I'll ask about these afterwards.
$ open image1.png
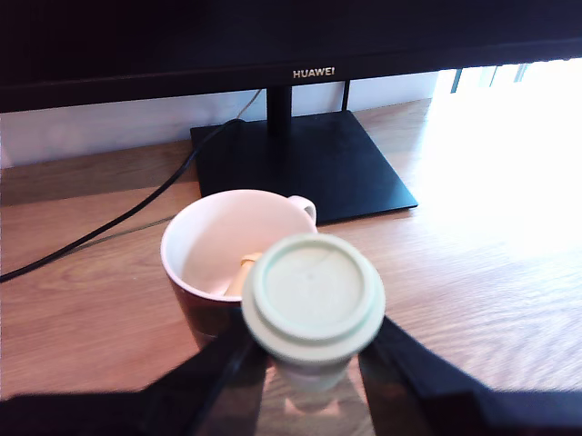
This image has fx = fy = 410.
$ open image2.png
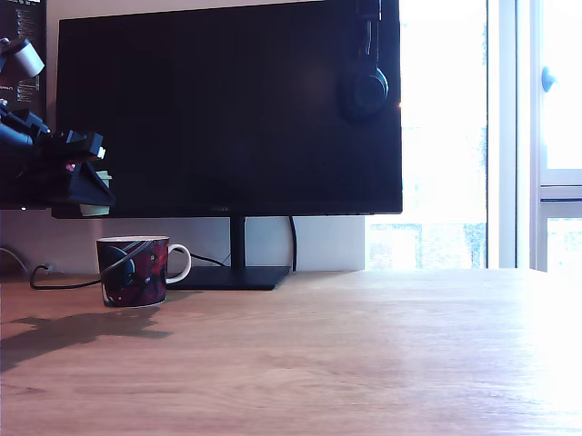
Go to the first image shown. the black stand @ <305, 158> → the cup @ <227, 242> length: 17 cm
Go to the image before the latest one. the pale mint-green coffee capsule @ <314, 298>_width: 3 cm
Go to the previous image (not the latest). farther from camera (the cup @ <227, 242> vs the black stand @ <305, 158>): the black stand
